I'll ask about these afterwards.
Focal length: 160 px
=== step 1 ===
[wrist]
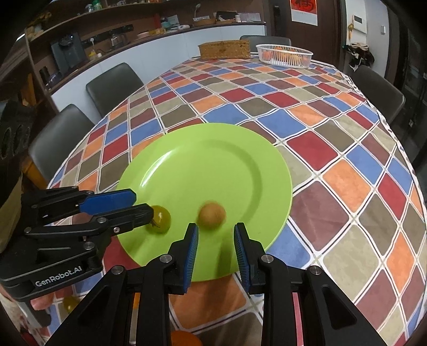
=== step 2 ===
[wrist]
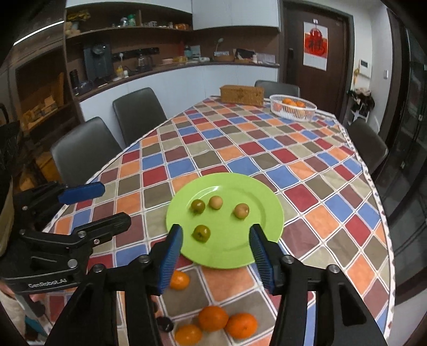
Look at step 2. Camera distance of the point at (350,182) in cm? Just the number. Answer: 36.8
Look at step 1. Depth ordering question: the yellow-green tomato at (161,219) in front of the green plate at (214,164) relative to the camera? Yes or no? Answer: yes
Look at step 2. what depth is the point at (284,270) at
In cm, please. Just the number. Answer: 7.2
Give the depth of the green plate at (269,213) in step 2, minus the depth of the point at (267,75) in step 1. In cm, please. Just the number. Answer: -13.2
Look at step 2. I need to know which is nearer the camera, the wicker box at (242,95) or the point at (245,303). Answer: point at (245,303)
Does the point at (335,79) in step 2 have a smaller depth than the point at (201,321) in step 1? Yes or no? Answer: no
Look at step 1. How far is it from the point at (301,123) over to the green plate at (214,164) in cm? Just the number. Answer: 18.4
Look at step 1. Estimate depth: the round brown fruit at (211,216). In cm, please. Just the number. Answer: 15.3
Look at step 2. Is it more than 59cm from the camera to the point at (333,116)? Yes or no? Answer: yes
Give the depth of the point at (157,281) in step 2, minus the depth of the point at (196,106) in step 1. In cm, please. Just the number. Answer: -26.9
